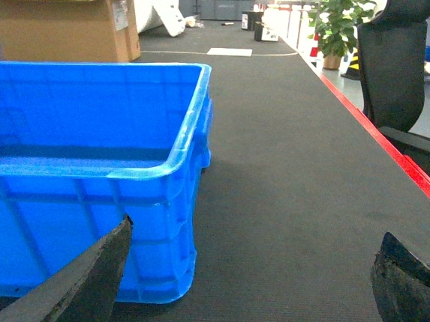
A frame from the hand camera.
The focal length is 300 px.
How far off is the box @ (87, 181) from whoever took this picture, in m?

Depth: 0.230 meters.

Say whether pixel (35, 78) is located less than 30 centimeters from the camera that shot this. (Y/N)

N.

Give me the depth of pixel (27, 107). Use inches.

I'd estimate 21.4 inches.

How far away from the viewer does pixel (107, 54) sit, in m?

It's roughly 1.122 meters from the lens.

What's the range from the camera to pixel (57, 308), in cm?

The camera is 6.6 centimeters from pixel (57, 308).

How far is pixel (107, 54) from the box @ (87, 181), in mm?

About 1029 millimeters apart.

